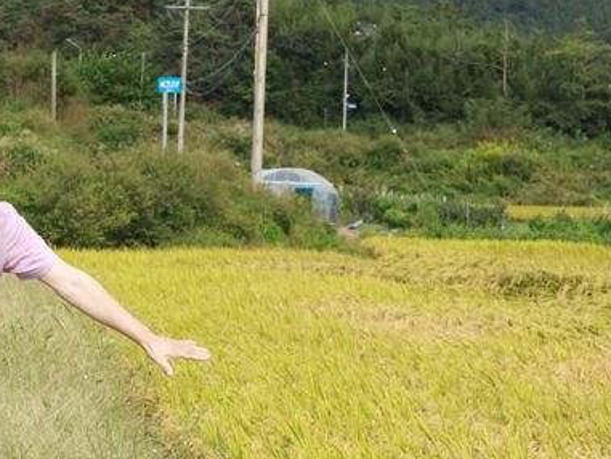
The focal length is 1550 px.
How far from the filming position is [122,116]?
6828 cm

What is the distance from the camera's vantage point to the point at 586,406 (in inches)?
299

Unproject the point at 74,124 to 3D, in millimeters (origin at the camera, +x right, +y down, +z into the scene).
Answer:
(-9774, -4443, 65745)

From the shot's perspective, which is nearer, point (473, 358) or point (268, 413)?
point (268, 413)

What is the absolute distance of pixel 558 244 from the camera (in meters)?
24.2

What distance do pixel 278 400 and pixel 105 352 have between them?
3676 millimetres

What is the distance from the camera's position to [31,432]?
22.8 ft

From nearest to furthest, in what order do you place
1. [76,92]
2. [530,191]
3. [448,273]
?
[448,273] < [530,191] < [76,92]

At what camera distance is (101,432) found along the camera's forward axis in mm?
7344

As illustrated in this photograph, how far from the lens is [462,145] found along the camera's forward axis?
76237mm

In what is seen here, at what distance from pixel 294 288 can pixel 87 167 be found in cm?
1081

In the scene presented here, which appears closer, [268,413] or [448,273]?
[268,413]

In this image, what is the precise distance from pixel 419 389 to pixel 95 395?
191cm

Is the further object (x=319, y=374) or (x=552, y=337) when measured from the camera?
(x=552, y=337)

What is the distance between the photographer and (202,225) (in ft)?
83.3

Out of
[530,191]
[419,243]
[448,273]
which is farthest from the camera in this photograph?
[530,191]

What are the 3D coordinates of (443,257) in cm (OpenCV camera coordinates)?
(179, 37, 2037)

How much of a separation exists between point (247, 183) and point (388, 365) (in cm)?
1875

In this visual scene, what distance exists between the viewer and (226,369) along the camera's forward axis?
871 centimetres

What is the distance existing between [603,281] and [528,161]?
4952cm

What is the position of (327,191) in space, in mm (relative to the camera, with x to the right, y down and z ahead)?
(519, -877, 36856)

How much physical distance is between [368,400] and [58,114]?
65177mm

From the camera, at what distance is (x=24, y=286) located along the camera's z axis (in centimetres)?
1613
